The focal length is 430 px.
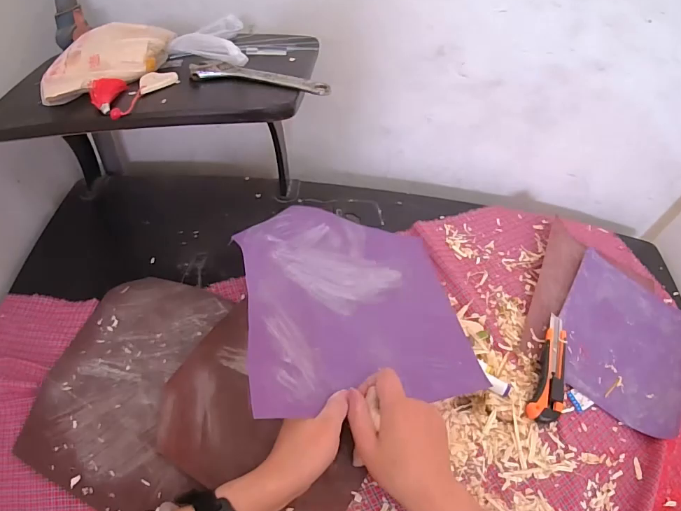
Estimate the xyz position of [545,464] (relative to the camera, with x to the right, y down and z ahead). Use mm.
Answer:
(221, 217, 384)

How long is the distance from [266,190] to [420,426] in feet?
1.423

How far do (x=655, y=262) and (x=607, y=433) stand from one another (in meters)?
0.422

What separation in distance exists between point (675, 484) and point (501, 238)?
43.8 centimetres

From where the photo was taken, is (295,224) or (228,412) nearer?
(228,412)

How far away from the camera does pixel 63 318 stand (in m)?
0.449

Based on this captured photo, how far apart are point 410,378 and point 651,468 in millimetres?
324

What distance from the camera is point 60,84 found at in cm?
34.4

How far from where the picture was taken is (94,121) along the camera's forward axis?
0.355m

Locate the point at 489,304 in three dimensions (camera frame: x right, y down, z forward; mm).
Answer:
(191, 59, 527)

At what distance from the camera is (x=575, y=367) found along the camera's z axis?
470 mm

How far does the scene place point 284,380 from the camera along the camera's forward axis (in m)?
0.324

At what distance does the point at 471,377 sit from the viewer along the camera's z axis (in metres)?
0.434

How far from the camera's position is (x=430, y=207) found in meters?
0.663

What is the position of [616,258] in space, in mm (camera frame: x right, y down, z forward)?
(465, -15, 627)

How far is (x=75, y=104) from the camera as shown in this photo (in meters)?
0.359

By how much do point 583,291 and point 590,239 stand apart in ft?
0.452

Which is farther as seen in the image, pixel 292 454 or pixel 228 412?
pixel 228 412

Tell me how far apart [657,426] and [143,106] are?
26.28 inches

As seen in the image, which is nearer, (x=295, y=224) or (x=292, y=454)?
(x=292, y=454)

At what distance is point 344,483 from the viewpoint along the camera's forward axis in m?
0.358
